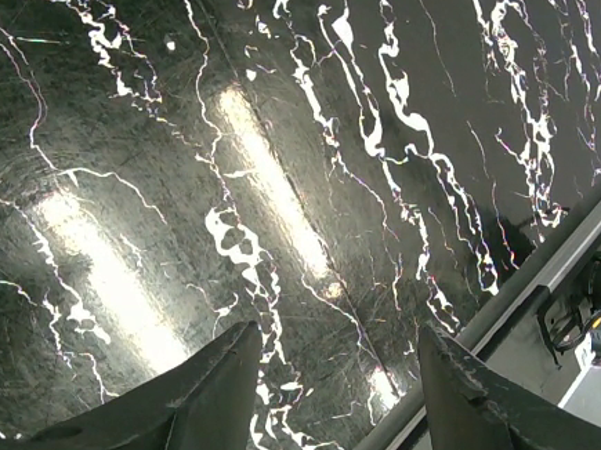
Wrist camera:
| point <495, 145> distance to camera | 45.9cm. |
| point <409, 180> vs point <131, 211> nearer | Point <131, 211>. |
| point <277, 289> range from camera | 34.0cm. |
